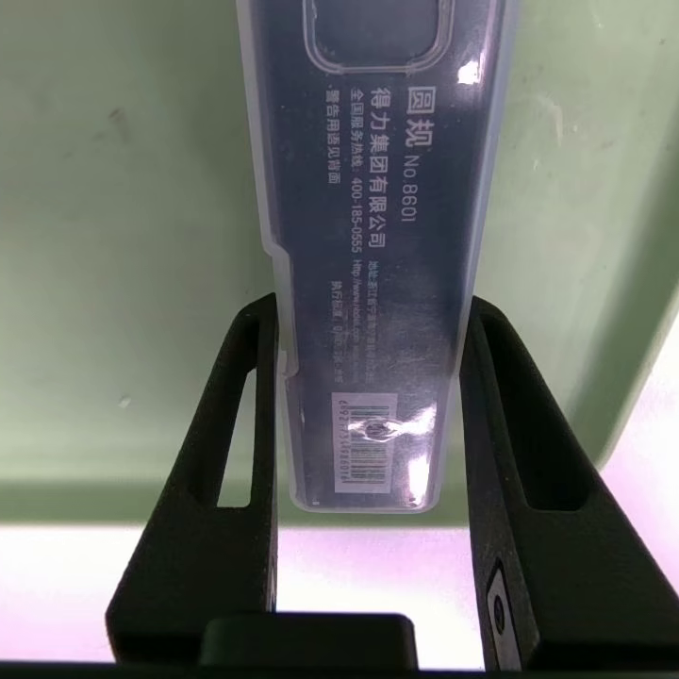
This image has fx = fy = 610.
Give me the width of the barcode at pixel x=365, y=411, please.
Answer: 1.2 centimetres
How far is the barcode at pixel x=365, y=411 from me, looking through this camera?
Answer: 11.9 centimetres
